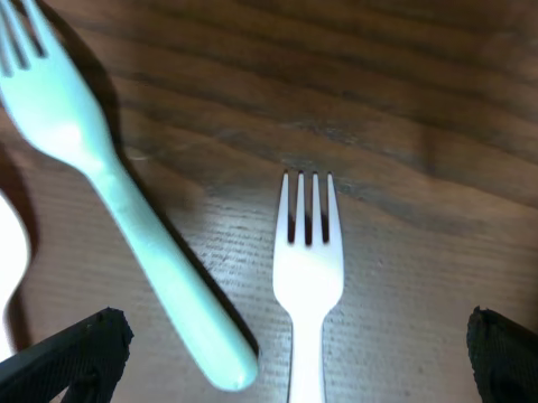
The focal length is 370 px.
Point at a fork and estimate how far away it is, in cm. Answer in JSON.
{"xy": [307, 261], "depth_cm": 13.2}
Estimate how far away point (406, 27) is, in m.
0.117
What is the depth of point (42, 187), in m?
0.130
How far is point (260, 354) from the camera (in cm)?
15.2
